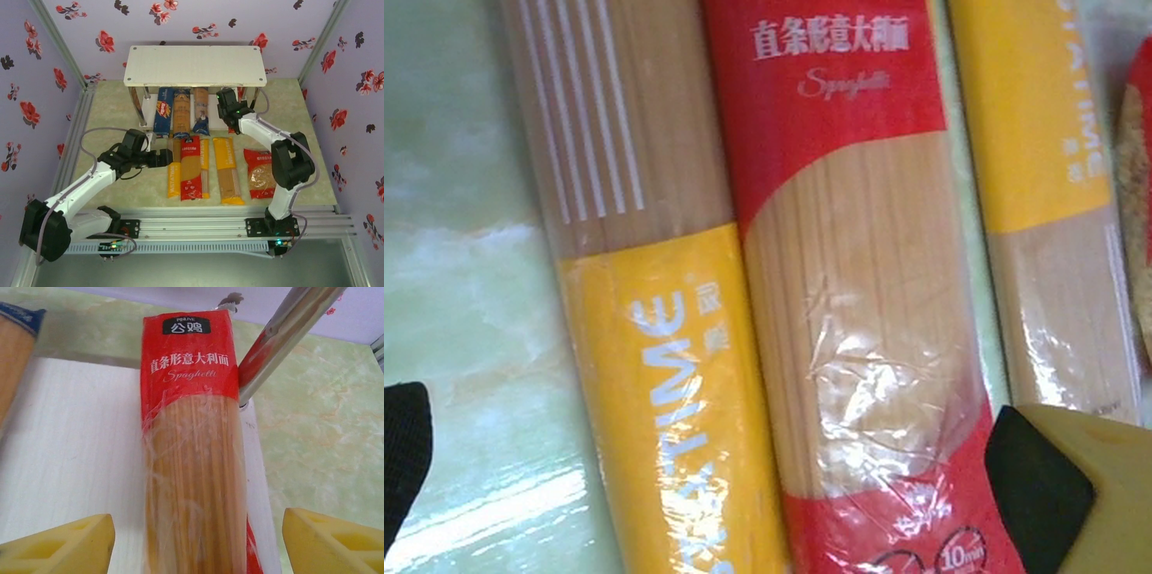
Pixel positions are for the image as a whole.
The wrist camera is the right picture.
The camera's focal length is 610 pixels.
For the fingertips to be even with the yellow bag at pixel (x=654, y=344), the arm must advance 6.8 centimeters.
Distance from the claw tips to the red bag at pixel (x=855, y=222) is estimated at 11.7 centimeters.
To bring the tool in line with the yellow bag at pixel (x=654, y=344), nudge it left.
